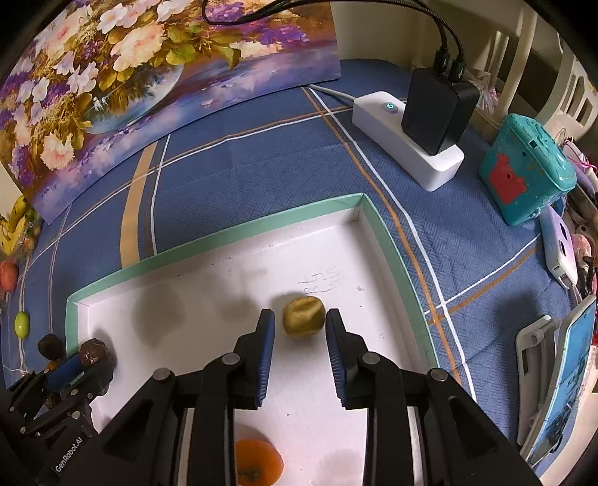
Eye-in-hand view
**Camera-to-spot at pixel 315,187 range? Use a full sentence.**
From the lens, the spot at pixel 315,187 is about 177 millimeters away.

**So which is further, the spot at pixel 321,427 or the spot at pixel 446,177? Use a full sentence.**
Between the spot at pixel 321,427 and the spot at pixel 446,177, the object deeper in the scene is the spot at pixel 446,177.

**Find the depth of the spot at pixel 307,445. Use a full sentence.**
The distance from the camera to the spot at pixel 307,445 is 109 millimeters.

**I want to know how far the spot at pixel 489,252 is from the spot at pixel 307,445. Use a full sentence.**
Going straight from the spot at pixel 489,252 to the spot at pixel 307,445 covers 197 millimeters.

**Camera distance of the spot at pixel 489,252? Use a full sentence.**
Measured from the camera, the spot at pixel 489,252 is 139 millimeters away.

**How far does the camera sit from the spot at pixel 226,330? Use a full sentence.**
Along the camera's viewing axis, the spot at pixel 226,330 is 144 millimeters out.

